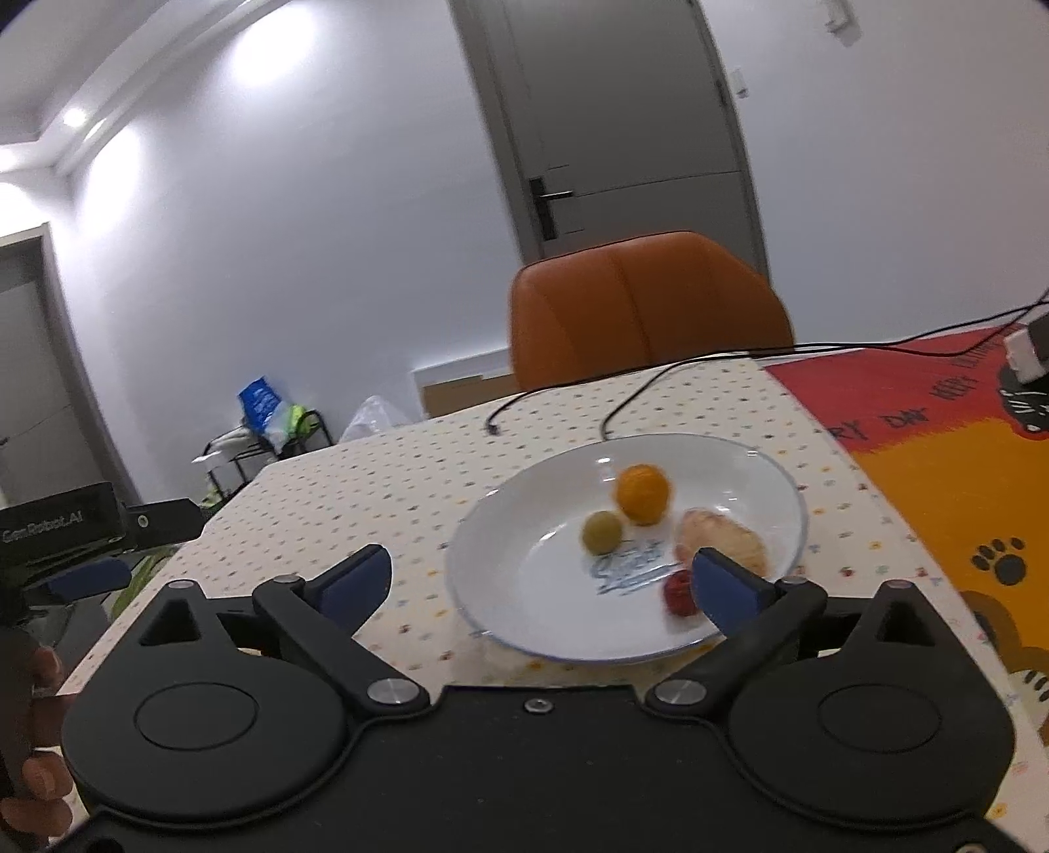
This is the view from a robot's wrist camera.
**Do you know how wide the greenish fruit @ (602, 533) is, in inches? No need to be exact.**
1 inch

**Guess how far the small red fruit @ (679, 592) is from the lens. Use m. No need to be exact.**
0.23 meters

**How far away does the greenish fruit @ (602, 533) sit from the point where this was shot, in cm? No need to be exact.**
29 centimeters

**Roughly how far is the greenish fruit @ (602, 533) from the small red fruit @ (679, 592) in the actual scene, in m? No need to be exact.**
0.07 meters

